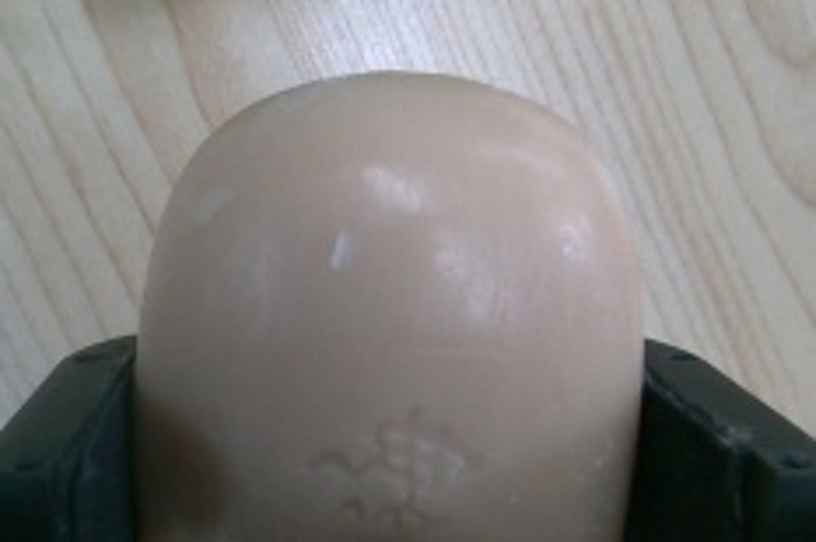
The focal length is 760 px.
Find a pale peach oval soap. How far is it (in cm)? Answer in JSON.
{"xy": [390, 337], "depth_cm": 7.3}
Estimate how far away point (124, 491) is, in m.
0.085
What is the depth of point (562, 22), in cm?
14.6
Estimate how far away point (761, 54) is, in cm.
15.1
